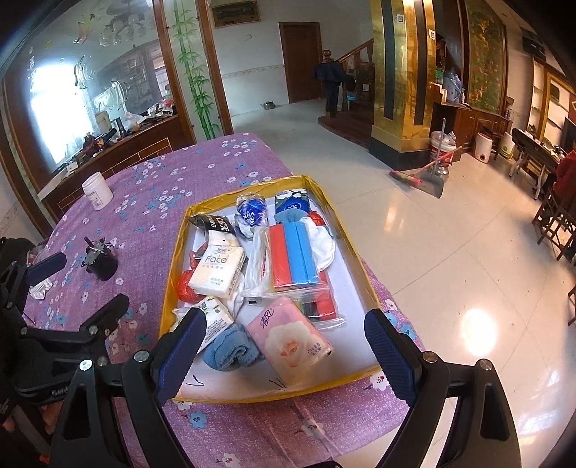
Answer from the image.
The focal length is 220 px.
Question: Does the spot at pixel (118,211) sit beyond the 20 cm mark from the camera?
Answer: Yes.

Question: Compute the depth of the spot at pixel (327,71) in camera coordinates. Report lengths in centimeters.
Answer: Looks like 219.9 cm.

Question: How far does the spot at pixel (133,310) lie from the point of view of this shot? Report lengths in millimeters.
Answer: 280 mm, roughly.

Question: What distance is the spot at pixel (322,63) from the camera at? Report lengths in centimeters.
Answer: I'd estimate 219.6 cm.

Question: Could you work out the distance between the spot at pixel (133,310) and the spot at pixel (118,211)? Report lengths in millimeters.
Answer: About 387 mm.

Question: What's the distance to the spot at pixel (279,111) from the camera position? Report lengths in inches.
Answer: Close to 147.9 in.

